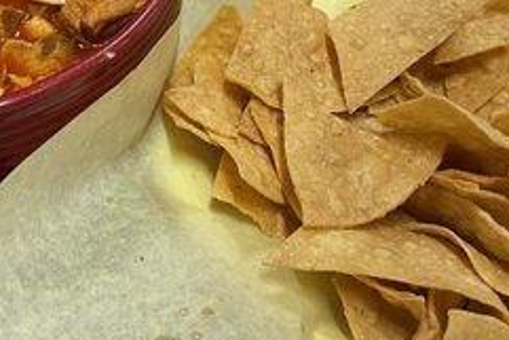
By my estimate, the tortilla chip near (387, 258) is 52.6 centimeters from the camera.
Measured from the camera, the chunk of meat in soup near (102, 7) is 57.2 centimeters away.
From the viewpoint of this photo, pixel (199, 110) is 56.0 centimeters away.
The z-distance from the camera to pixel (112, 163) is 55.2 centimeters.
Pixel (159, 279) sits 53.2 centimeters from the camera.
The camera is separated from pixel (326, 49) by 59.1 centimeters.
